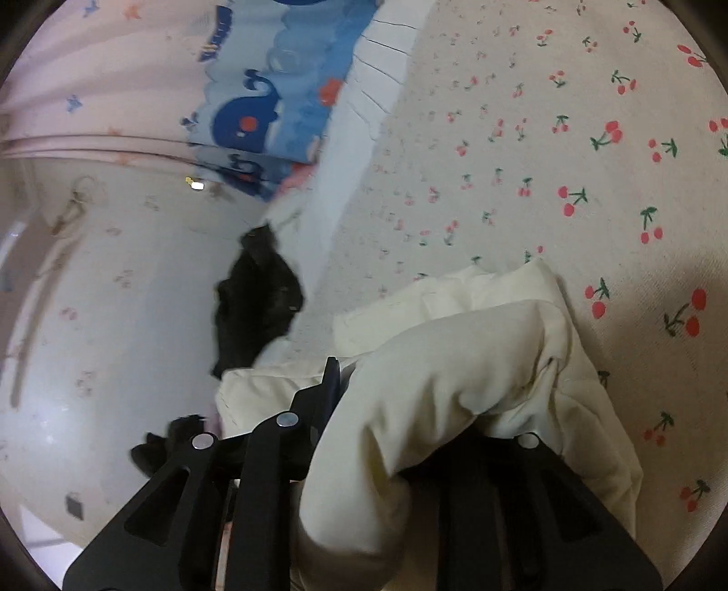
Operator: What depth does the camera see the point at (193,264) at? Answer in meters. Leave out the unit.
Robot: 1.107
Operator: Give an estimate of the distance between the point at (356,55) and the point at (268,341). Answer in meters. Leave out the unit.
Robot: 0.786
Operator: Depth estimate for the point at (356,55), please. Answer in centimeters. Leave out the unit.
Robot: 47.6
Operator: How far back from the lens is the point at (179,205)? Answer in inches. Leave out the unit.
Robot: 41.1
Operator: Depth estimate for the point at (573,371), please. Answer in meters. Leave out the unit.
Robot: 0.077
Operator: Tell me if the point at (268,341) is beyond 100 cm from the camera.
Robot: No
